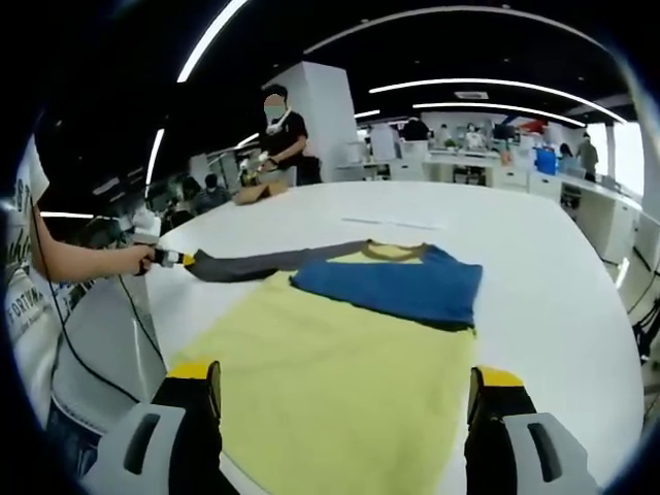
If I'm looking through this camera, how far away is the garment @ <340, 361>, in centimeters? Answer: 20.8 centimeters.
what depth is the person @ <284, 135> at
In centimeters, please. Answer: 143.4 centimeters.
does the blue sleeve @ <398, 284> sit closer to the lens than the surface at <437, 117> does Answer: Yes.
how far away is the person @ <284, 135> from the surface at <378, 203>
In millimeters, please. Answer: 1199 millimeters.
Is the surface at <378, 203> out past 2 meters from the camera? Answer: No.
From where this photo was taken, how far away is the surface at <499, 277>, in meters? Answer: 0.284 meters.
